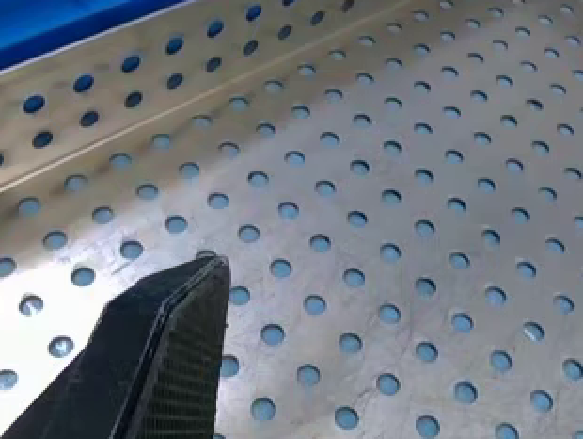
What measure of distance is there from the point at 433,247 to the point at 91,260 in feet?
0.318

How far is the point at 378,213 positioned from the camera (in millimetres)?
223

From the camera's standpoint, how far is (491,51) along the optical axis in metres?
0.275

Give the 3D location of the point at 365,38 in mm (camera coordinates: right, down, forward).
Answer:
(28, -66, 272)

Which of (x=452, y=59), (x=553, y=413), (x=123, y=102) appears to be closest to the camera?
(x=553, y=413)

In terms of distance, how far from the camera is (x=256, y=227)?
0.704 feet

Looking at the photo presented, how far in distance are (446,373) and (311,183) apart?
70 mm

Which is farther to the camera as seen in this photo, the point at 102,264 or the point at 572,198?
the point at 572,198

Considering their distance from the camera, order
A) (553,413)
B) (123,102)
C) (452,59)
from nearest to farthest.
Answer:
(553,413), (123,102), (452,59)

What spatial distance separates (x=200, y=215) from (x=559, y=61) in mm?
155

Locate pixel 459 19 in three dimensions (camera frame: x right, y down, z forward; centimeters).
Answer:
(6.6, -7.7, 28.4)

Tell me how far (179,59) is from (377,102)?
0.068m

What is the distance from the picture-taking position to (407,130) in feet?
0.803

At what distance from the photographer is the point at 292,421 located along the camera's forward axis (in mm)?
182

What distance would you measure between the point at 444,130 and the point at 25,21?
0.436 ft

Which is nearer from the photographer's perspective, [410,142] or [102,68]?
[102,68]

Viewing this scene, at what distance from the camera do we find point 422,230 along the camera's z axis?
222 mm

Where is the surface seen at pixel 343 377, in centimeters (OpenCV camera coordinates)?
(1.4, 4.1, 19.1)

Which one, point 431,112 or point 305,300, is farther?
point 431,112

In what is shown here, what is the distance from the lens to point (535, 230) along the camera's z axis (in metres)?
0.227

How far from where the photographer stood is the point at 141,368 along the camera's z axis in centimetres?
7.2

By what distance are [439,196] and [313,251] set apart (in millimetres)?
47

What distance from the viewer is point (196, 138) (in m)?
0.231
